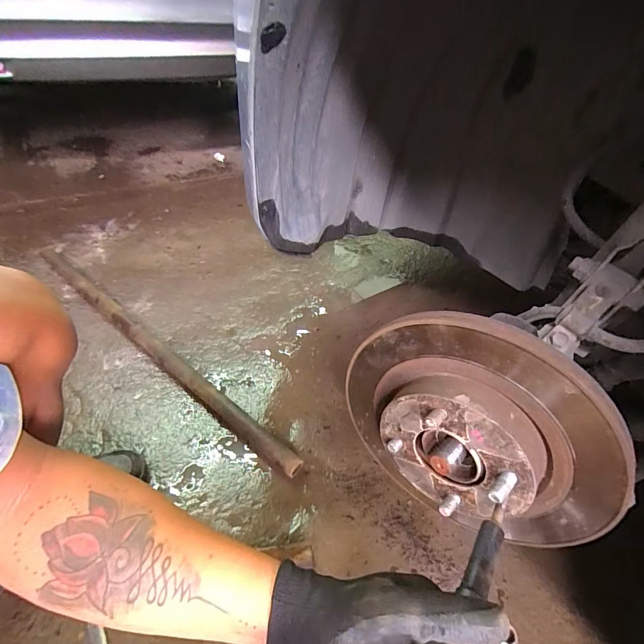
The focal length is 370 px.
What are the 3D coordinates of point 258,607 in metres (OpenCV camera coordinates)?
(-0.042, 0.189, 0.246)

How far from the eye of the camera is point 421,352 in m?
0.326

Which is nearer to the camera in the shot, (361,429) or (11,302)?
(11,302)

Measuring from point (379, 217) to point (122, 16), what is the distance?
1.108 meters

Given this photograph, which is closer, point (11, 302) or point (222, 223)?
point (11, 302)

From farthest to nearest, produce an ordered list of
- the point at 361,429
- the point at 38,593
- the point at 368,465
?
the point at 368,465
the point at 361,429
the point at 38,593

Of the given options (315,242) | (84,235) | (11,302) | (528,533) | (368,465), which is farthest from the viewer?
(84,235)

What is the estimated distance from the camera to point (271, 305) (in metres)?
0.936

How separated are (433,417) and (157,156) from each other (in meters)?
1.603

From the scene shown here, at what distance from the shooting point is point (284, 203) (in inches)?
20.31

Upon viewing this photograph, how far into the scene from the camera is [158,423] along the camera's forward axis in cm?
66.8

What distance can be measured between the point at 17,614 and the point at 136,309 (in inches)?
22.73

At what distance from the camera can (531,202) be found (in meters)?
0.516

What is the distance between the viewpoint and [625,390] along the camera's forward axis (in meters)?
0.500

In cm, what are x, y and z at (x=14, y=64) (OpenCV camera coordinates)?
(-83.5, -69.9, 100.9)

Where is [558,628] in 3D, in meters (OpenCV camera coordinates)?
(0.316, 0.410, 0.498)

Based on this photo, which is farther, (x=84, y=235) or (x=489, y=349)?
(x=84, y=235)

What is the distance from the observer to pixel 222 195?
1.308 metres

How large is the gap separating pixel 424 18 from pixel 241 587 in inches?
22.98

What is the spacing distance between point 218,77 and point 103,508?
4.377 feet

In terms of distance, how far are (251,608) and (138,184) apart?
144.9cm

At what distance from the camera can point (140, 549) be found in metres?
0.250

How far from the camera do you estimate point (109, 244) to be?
41.65 inches
